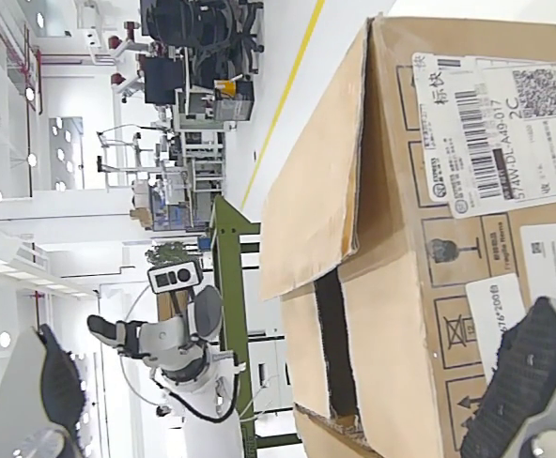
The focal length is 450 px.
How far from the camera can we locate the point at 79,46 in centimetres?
668.4

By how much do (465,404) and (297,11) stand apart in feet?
9.960

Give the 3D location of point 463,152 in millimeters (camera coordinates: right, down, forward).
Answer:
(90, -38, 226)

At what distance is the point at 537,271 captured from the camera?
0.217 meters

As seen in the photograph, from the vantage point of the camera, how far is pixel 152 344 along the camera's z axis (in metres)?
0.505

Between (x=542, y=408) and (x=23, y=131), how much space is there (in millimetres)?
7882

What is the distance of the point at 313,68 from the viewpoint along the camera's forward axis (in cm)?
264.1

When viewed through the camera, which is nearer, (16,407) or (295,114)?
(16,407)

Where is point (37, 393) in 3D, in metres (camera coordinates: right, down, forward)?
(-0.050, 0.033, 0.087)

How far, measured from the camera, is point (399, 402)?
0.225 meters

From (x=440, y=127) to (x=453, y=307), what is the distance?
0.089 m

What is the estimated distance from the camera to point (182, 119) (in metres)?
4.849

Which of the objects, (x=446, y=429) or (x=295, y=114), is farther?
(x=295, y=114)

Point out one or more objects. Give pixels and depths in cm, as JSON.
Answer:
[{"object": "box", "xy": [517, 202], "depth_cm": 22.4}]

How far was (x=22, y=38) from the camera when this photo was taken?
268.38 inches

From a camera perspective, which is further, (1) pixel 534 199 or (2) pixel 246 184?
(2) pixel 246 184

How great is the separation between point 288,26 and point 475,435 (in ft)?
10.917

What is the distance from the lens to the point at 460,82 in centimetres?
23.2
